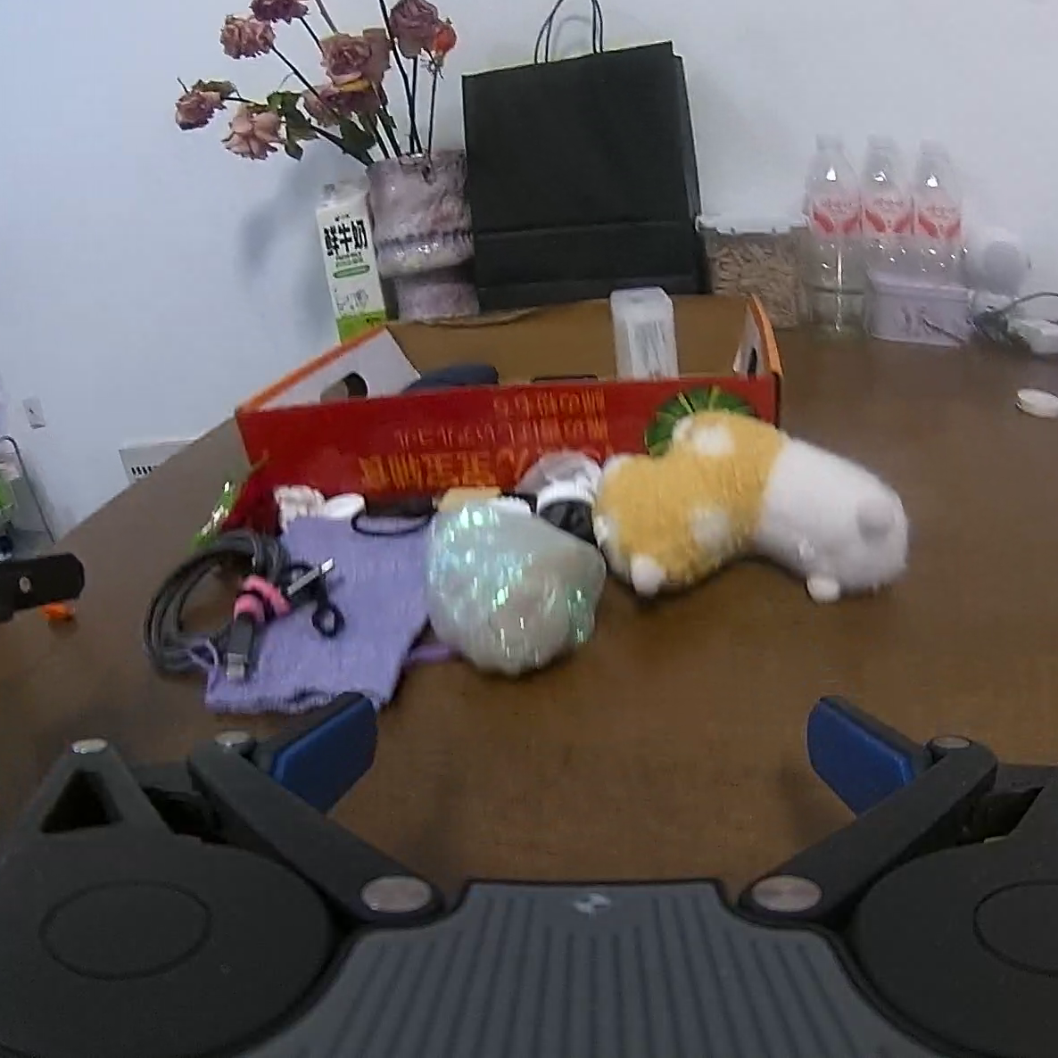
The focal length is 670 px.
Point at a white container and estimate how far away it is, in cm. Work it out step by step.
Location: (643, 332)
Endpoints: (614, 336), (675, 331)
Apparent size = sqrt((675 - 614)^2 + (336 - 331)^2) = 61 px
Real size: about 4.4 cm
Depth = focal length * real size / apparent size = 670 * 4.4 / 61 = 48.3 cm
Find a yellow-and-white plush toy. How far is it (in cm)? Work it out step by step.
Location: (735, 501)
Endpoints: (591, 501), (904, 511)
Apparent size = sqrt((904 - 591)^2 + (511 - 501)^2) = 313 px
Real size: about 13.4 cm
Depth = focal length * real size / apparent size = 670 * 13.4 / 313 = 28.7 cm
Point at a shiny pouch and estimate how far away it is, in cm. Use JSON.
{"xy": [508, 590], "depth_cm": 22.7}
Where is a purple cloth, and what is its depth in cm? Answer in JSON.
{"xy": [378, 598], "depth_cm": 30.3}
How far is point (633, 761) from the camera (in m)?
0.217
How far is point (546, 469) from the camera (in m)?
0.351
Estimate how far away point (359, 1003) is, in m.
0.040
